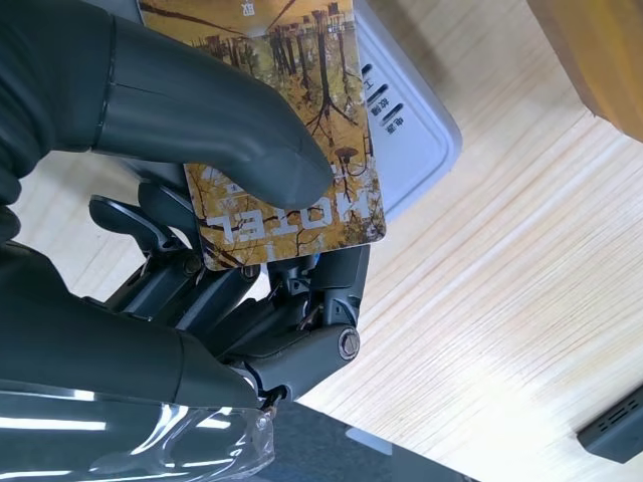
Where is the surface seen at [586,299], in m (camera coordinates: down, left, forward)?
(0.034, -0.153, 0.249)

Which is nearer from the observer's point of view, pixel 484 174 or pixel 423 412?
pixel 484 174

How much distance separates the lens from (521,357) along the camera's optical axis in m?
0.267

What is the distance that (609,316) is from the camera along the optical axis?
26.0 centimetres

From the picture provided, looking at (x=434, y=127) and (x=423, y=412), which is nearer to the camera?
(x=434, y=127)

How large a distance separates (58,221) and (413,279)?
0.168 meters

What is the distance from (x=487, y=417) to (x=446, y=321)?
3.96 inches

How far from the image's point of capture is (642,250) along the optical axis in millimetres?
236

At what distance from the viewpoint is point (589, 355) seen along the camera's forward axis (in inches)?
10.85

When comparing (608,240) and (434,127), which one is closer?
(434,127)

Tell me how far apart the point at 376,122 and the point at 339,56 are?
0.029 m

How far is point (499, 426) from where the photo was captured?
0.301 m

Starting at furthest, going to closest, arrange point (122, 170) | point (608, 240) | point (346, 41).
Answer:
point (608, 240) > point (122, 170) > point (346, 41)

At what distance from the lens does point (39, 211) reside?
0.180 metres

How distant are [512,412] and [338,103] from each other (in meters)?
0.267

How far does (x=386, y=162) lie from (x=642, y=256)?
0.184 metres

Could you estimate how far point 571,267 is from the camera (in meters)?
0.235

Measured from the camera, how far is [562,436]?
318 millimetres

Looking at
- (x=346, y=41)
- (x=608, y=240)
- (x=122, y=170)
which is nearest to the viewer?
(x=346, y=41)

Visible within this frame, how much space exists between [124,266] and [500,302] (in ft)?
0.647

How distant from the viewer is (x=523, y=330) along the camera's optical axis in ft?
0.838

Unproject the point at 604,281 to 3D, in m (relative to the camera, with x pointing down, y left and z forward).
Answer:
(0.023, -0.160, 0.245)

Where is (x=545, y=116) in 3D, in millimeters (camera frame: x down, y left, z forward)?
(-54, -98, 189)
